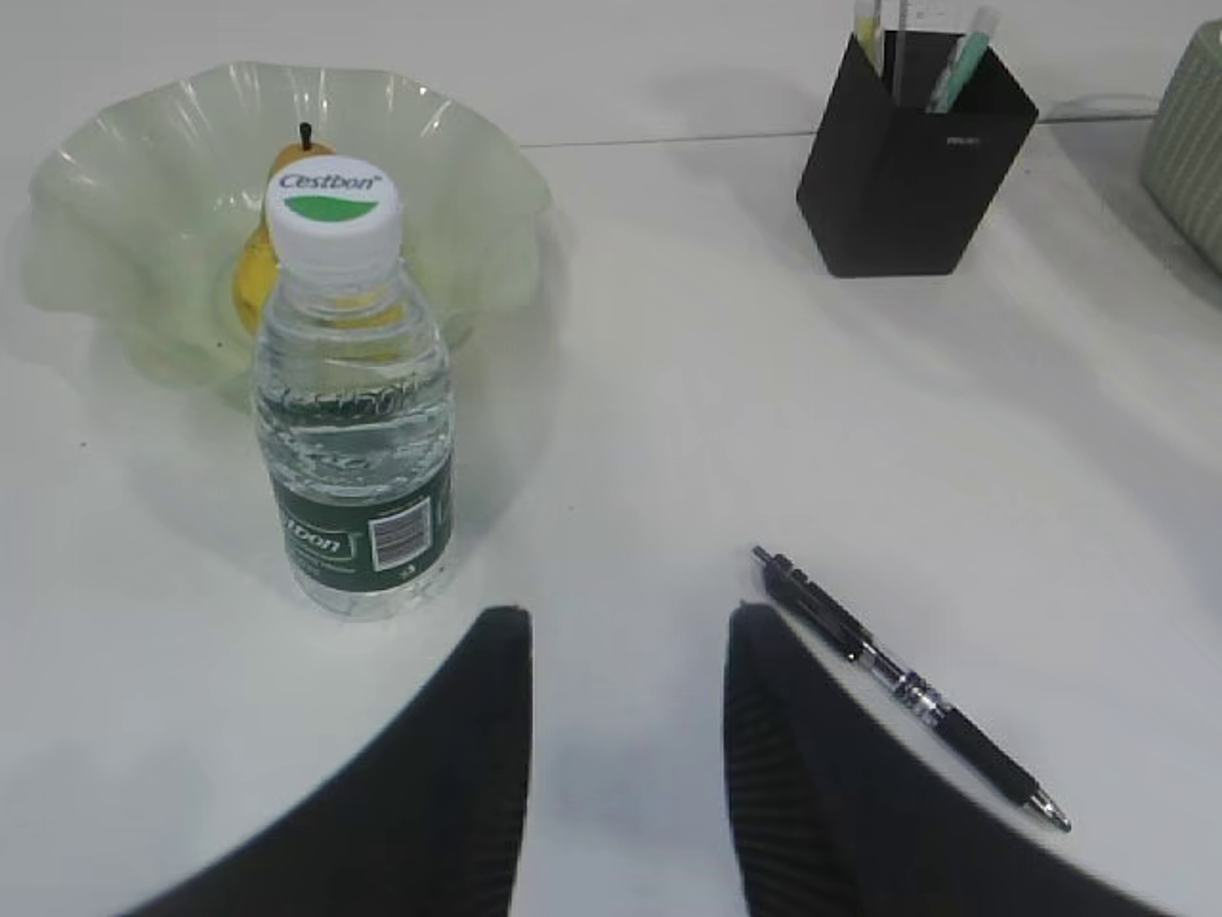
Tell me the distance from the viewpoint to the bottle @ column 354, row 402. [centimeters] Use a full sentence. The distance between the lens and the bottle @ column 354, row 402 is 26.1 cm.
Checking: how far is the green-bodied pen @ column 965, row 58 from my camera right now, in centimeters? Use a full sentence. Along the camera's viewing axis, the green-bodied pen @ column 965, row 58 is 48.0 cm out.
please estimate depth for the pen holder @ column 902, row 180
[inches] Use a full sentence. The z-distance from the camera to the pen holder @ column 902, row 180 is 18.2 in.
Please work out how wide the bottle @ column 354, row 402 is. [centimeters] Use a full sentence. The span of the bottle @ column 354, row 402 from edge to edge is 5.4 cm.
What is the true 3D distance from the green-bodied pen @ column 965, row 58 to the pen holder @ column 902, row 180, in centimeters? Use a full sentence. The 3D distance between the green-bodied pen @ column 965, row 58 and the pen holder @ column 902, row 180 comes to 7.7 cm.
